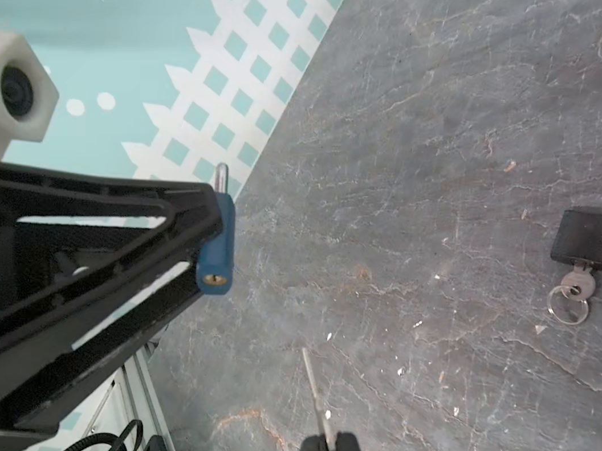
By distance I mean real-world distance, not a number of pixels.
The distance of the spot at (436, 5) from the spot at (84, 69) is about 44.4 centimetres.
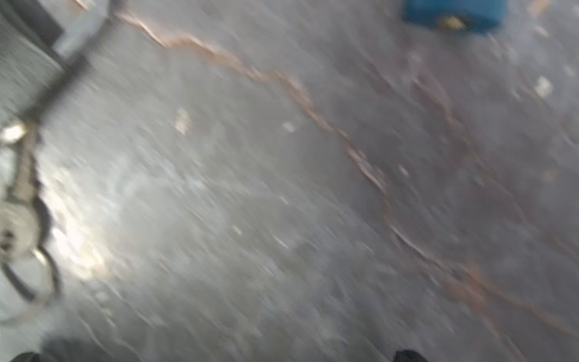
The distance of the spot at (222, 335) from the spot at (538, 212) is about 9.5 centimetres.
